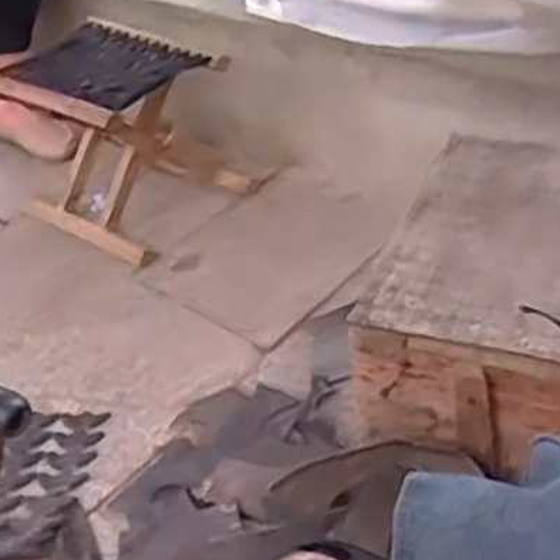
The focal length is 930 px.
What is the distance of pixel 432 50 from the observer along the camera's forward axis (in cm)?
125.4

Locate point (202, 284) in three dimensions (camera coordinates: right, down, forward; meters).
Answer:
(-0.114, 0.007, 1.386)

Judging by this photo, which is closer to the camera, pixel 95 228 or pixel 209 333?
pixel 209 333

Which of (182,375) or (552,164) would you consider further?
(182,375)

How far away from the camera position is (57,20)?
169.0 centimetres

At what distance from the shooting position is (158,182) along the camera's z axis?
1.569m

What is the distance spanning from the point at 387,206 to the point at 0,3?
30.03 inches

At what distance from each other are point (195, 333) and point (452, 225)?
441 millimetres

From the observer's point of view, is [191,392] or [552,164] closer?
[552,164]

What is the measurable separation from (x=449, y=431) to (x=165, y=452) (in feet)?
1.186

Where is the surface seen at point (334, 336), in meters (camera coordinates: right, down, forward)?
(0.073, 0.075, 1.235)

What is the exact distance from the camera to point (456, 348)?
89.4 cm

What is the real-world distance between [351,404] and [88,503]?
12.76 inches

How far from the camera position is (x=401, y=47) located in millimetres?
1272

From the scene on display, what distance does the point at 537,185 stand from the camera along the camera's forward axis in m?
1.018

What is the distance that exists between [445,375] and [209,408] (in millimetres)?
360

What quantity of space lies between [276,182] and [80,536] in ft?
2.510

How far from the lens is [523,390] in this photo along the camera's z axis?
2.939ft

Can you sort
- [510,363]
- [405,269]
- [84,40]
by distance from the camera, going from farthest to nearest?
[84,40]
[405,269]
[510,363]

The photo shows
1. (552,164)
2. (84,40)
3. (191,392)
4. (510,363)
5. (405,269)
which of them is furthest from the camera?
(84,40)

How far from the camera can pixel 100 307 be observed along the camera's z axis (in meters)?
1.382

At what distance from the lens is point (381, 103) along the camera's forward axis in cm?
136.8

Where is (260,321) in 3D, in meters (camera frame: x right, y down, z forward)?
(-0.026, 0.058, 1.304)
